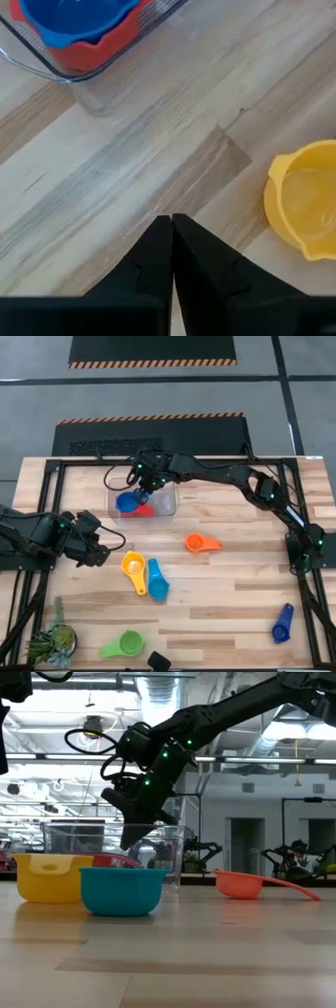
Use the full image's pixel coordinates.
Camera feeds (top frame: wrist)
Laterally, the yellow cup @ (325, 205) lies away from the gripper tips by 13.2 cm to the right.
